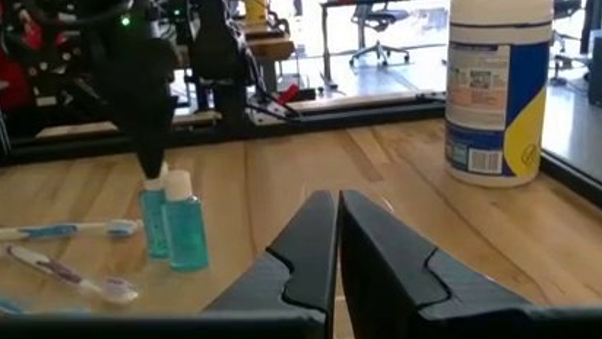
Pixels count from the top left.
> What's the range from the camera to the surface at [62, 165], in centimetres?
About 68.6 centimetres.
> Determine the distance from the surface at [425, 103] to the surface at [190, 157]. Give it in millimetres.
About 393 millimetres.
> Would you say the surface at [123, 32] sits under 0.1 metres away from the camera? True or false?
False.
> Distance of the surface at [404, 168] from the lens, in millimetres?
About 595 millimetres.
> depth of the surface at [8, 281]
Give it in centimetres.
About 42.7 centimetres.
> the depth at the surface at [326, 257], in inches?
About 2.9 inches.
